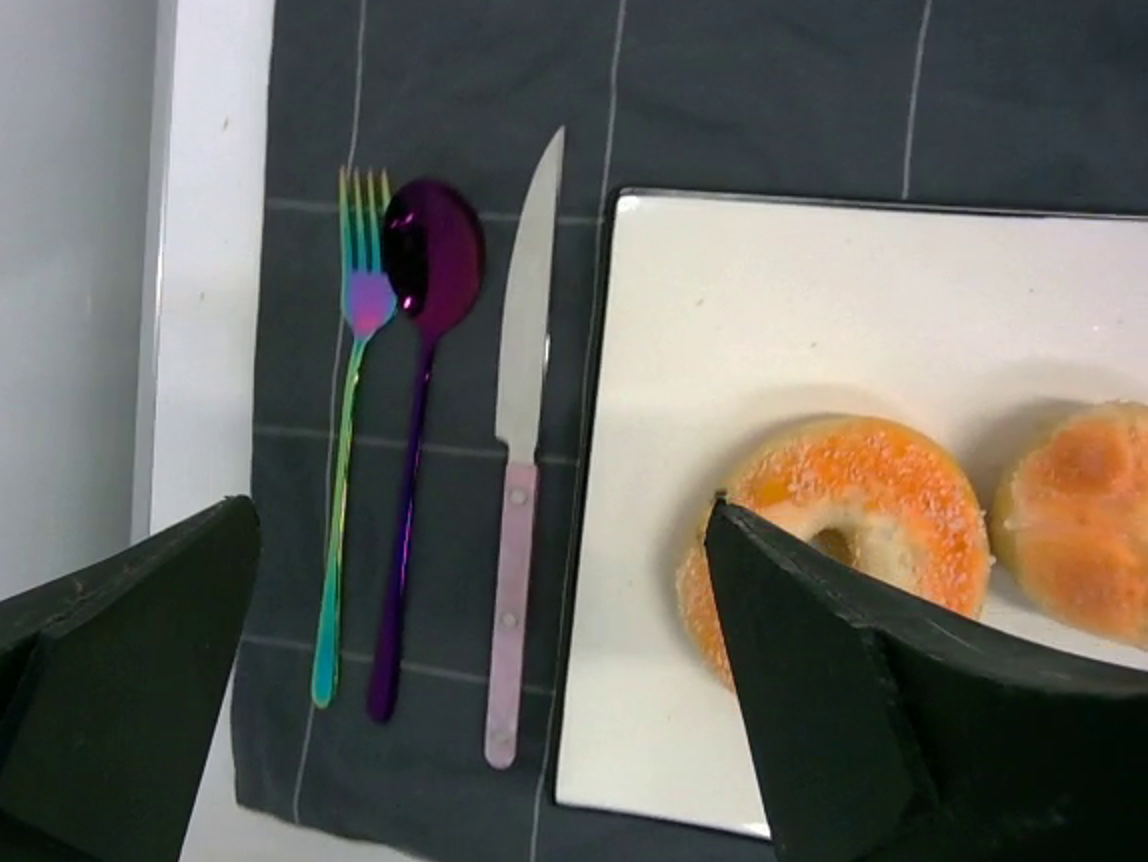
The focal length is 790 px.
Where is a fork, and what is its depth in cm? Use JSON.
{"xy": [369, 301], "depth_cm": 30.0}
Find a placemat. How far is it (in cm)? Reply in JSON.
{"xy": [959, 71], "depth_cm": 24.5}
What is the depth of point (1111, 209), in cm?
23.6
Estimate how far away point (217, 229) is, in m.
0.320
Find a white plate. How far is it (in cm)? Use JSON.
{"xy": [759, 315], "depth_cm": 25.8}
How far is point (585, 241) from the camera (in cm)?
28.1
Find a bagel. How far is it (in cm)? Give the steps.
Location: (1071, 509)
Endpoints: (1069, 417), (1069, 623)
Span in the image = 623 - 417 = 206 px
Actual span ~ 5.8 cm
Distance from the camera = focal length * actual span / span in the image = 790 * 5.8 / 206 = 22.2 cm
